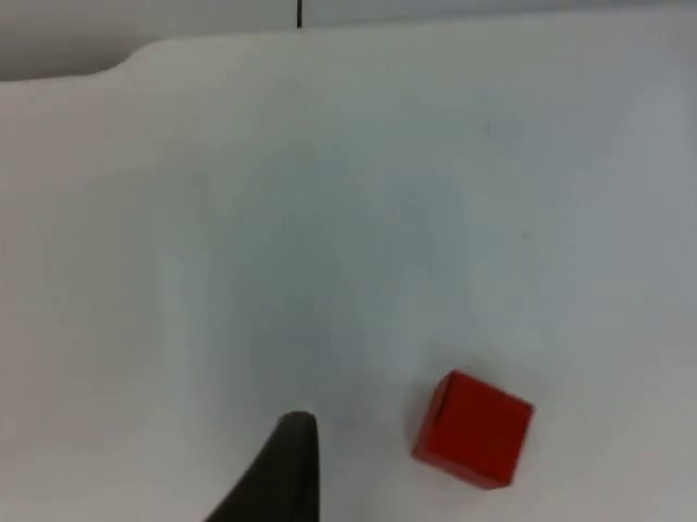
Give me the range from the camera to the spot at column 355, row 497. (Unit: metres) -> About 0.398 metres.
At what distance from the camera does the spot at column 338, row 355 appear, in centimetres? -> About 43.3 centimetres.
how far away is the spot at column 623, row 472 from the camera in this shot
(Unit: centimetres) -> Maybe 41.4 centimetres.
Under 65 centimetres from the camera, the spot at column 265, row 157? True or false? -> true
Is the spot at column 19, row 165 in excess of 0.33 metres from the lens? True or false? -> true
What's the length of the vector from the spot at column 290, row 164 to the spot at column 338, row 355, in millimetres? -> approx 151 millimetres
